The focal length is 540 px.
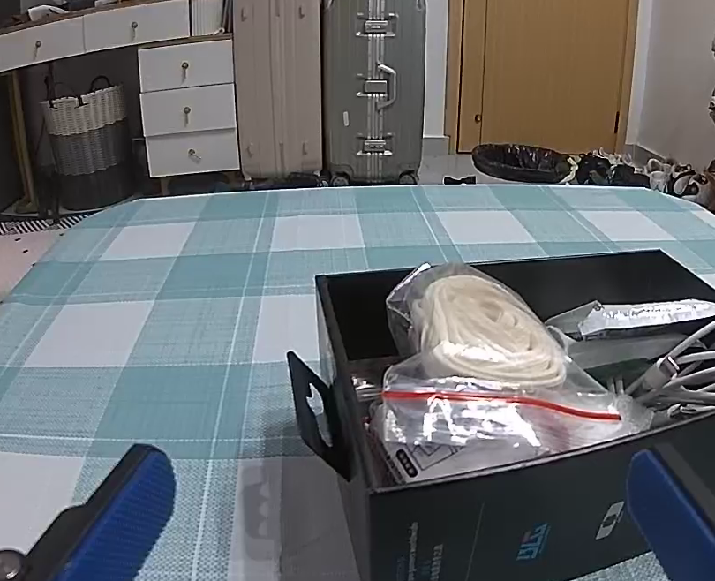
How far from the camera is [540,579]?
0.160m

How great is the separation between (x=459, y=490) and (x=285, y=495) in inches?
4.18

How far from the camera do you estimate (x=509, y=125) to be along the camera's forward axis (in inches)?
92.62

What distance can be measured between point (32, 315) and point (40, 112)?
6.440ft

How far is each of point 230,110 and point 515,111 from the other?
1299 millimetres

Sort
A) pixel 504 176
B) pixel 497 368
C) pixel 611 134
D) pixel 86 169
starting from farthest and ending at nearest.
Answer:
pixel 611 134 → pixel 86 169 → pixel 504 176 → pixel 497 368

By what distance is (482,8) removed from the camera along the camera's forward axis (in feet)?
6.811

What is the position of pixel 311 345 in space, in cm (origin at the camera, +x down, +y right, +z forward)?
(3.1, -2.7, 30.9)

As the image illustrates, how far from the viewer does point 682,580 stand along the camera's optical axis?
0.235 ft

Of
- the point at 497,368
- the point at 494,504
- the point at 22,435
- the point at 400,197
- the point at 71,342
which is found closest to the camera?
the point at 494,504

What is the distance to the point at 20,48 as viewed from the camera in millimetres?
1547

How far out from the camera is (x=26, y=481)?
8.17 inches

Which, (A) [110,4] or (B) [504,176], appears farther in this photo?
(A) [110,4]

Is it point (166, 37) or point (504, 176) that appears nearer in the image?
point (504, 176)

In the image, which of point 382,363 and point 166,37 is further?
point 166,37

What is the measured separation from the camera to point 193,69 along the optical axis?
5.556ft

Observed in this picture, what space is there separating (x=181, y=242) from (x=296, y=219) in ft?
0.350

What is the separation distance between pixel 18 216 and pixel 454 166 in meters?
1.784

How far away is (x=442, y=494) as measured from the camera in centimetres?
12.7

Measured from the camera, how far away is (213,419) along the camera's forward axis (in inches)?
9.97

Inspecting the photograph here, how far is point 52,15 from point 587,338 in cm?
202.4

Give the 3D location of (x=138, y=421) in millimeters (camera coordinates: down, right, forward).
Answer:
(65, -110, 250)

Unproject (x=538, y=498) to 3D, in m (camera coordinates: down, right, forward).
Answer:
(0.058, 0.049, 0.136)
